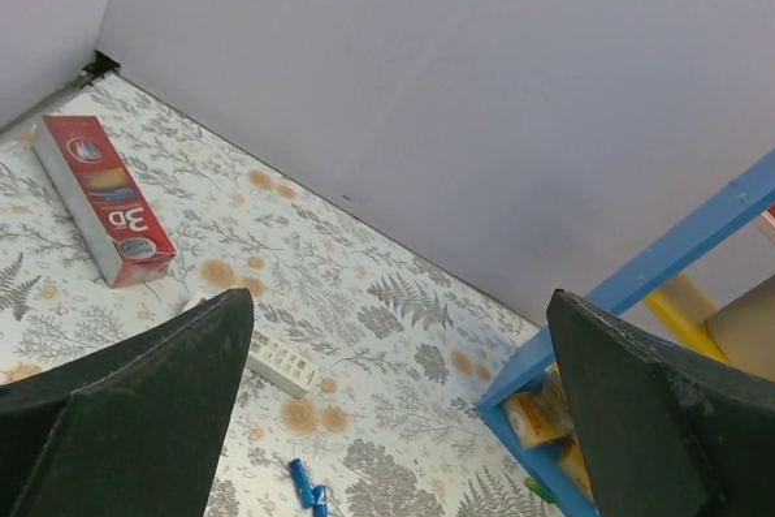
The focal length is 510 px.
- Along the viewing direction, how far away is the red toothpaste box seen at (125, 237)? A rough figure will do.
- 0.48 meters
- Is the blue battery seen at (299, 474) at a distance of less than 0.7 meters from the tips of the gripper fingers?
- yes
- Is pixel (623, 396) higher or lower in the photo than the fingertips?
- lower
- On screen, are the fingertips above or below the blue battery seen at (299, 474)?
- above
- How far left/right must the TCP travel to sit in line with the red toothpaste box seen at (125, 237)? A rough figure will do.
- 0.26 meters left
